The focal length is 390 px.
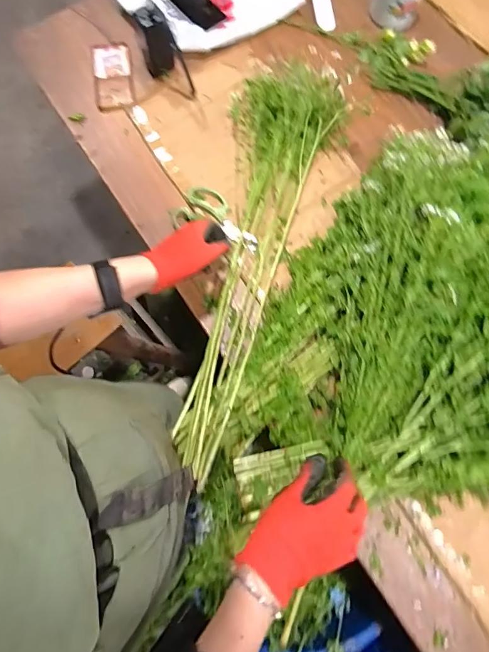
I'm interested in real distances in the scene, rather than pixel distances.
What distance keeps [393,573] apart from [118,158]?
0.858 m

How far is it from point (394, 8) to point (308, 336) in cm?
72.1

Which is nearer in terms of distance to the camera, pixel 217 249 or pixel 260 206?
pixel 217 249

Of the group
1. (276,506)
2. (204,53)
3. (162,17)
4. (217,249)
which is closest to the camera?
(276,506)

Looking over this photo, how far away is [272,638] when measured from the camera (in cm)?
83.5

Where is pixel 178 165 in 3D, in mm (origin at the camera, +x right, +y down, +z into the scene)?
(-131, -323, 742)

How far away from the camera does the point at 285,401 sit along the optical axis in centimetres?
64.6

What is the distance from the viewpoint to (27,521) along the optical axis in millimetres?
303

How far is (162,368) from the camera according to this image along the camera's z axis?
1208 mm

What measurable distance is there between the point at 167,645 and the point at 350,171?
73.6 cm

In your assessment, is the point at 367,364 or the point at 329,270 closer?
the point at 367,364

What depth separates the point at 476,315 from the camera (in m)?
0.603

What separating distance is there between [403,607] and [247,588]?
361 millimetres

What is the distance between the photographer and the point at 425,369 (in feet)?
2.077

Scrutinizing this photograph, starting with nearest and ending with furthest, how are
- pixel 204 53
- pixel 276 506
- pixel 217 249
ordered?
pixel 276 506 < pixel 217 249 < pixel 204 53

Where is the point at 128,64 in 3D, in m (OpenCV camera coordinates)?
(-0.257, -0.580, 0.789)

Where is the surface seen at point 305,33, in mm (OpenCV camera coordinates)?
(137, -658, 785)

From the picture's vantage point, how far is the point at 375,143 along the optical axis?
752 millimetres

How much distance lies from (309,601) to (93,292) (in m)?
0.768

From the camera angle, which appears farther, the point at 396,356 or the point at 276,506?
the point at 396,356

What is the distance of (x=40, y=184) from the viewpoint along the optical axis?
1.574m

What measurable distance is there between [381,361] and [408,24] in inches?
31.13

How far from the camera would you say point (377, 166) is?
677mm
